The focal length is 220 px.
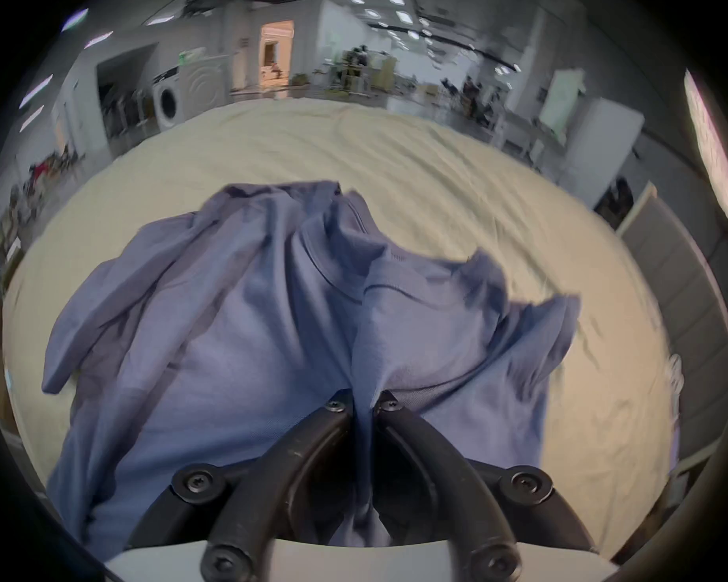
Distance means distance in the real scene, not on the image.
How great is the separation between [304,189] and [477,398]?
0.651ft

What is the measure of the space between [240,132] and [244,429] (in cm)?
44.4

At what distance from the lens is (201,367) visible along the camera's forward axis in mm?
101

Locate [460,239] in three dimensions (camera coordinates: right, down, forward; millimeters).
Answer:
(87, -46, 189)

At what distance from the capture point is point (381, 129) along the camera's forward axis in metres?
0.36

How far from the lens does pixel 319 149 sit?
0.853 feet

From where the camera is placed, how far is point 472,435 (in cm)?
10.3

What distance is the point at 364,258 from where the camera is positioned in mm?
138

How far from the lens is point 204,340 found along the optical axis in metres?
0.11

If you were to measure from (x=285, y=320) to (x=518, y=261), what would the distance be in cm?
21.7

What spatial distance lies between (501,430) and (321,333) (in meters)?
0.13

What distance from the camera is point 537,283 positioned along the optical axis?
17.9 centimetres

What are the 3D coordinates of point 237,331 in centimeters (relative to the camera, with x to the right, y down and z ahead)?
(-7.3, 2.4, 11.6)

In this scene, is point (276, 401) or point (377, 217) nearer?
point (276, 401)

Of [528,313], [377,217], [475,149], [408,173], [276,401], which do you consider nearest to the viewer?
[276,401]

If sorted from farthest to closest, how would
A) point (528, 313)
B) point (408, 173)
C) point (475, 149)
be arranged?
point (475, 149) > point (408, 173) > point (528, 313)

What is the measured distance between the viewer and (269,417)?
9.9 centimetres

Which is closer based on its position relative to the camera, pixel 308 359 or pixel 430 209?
pixel 308 359

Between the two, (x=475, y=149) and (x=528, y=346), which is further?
(x=475, y=149)

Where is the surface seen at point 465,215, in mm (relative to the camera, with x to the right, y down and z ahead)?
(109, -81, 216)

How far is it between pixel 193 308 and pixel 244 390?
0.194ft

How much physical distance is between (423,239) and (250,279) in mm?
135

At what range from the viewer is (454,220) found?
20.6 centimetres
